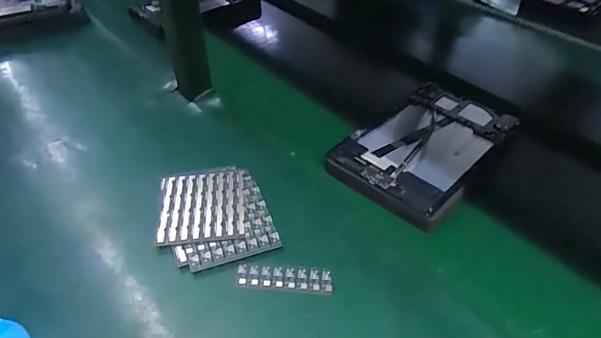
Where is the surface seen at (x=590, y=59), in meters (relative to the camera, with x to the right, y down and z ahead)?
(0.571, -0.215, 0.820)

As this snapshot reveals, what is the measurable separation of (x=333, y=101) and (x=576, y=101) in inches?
20.16

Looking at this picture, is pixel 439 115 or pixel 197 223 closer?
pixel 197 223

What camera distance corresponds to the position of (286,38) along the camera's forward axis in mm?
953

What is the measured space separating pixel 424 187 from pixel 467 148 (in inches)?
4.01

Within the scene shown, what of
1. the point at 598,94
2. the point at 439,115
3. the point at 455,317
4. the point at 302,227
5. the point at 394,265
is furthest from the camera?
the point at 598,94

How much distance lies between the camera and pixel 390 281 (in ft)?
1.35

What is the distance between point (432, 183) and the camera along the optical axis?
487mm

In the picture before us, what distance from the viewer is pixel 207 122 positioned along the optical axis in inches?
24.90

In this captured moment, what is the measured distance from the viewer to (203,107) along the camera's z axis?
633mm

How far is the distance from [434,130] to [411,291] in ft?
0.81

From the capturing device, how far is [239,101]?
0.64 metres

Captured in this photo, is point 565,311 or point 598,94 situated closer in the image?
point 565,311

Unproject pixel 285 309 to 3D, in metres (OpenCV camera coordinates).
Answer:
(-0.014, 0.132, 0.392)

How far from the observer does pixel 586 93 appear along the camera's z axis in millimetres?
823

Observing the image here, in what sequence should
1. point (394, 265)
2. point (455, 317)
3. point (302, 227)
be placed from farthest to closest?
1. point (302, 227)
2. point (394, 265)
3. point (455, 317)

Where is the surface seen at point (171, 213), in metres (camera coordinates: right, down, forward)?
(-0.145, 0.050, 0.469)

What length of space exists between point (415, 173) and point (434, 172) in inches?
0.88

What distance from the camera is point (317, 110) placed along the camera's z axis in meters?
0.64

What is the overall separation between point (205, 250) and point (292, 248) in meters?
0.09

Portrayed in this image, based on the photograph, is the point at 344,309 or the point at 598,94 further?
the point at 598,94

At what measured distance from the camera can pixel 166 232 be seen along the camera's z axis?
1.472 ft

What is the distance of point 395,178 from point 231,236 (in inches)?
7.93
